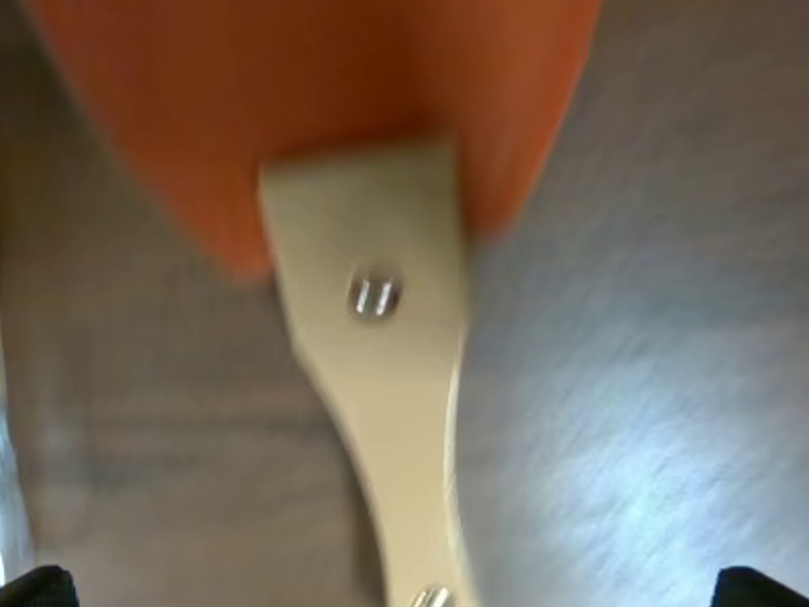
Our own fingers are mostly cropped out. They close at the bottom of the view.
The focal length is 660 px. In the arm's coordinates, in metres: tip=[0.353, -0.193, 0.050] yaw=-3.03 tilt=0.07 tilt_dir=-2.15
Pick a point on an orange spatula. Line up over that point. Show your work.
Orange spatula: at (251, 92)
Spot straight below the gripper: (377, 452)
Error right in the picture ≈ -0.022 m
Error up in the picture ≈ 0.068 m
Picture right, in the arm's axes = (cos(yaw), sin(yaw)) = (cos(-3.03), sin(-3.03)) = (-0.994, -0.111)
Picture up, in the arm's axes = (-sin(yaw), cos(yaw)) = (0.111, -0.994)
Move = error right × picture right + error up × picture up = -0.022 × (-0.994, -0.111) + 0.068 × (0.111, -0.994) = (0.029, -0.065) m
New position = tip + move = (0.353, -0.193) + (0.029, -0.065) = (0.382, -0.258) m
Distance to move = √(0.029² + (-0.065)²) = 0.071 m
Lined up before moving (within 0.02 m)? 0.071 ≥ 0.02, so no
